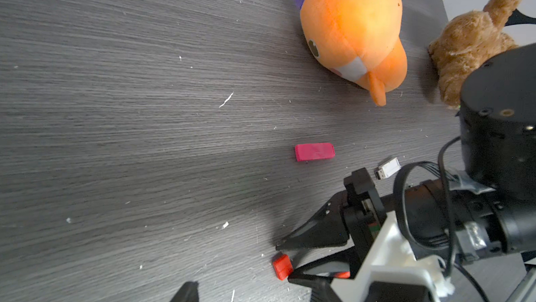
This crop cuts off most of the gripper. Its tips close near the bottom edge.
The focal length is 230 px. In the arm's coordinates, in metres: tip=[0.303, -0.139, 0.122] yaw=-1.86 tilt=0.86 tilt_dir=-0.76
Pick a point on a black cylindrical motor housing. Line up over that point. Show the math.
Black cylindrical motor housing: at (513, 114)
Spot straight below the gripper: (190, 266)
Gap right in the picture ≈ 0.100 m
Gap up in the picture ≈ 0.071 m
Picture right, in the arm's axes = (cos(yaw), sin(yaw)) = (cos(-1.86), sin(-1.86)) = (-0.285, -0.958)
Picture up, in the arm's axes = (-sin(yaw), cos(yaw)) = (0.958, -0.285)
Move = gap right * picture right + gap up * picture up = 0.100 * (-0.285, -0.958) + 0.071 * (0.958, -0.285) = (0.040, -0.116) m
Target = tip + move = (0.303, -0.139) + (0.040, -0.116) = (0.343, -0.255) m
Length of the move = sqrt(0.040^2 + (-0.116)^2) = 0.123 m
Lined up to begin with (within 0.02 m)? 0.123 >= 0.02, so no
